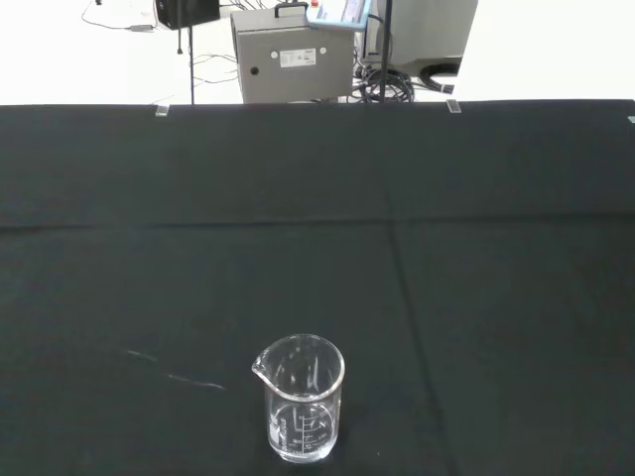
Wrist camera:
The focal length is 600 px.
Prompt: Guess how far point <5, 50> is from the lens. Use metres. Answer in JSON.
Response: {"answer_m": 2.649}

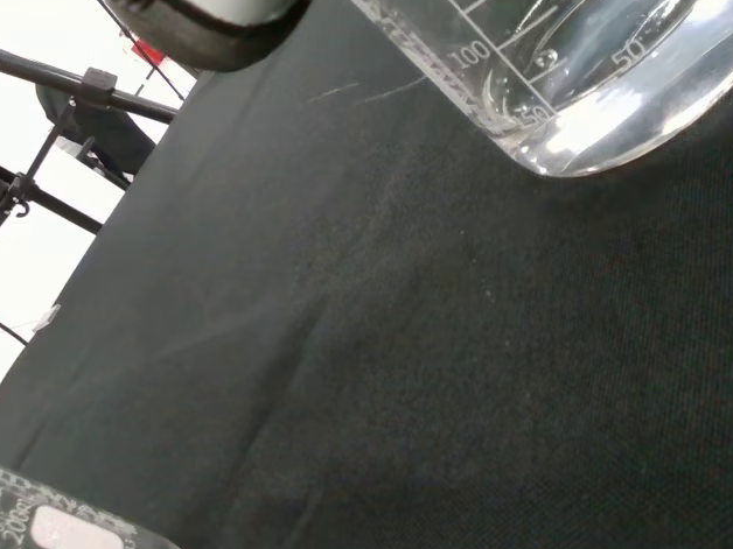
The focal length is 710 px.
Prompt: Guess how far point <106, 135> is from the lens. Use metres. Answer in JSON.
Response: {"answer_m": 2.906}

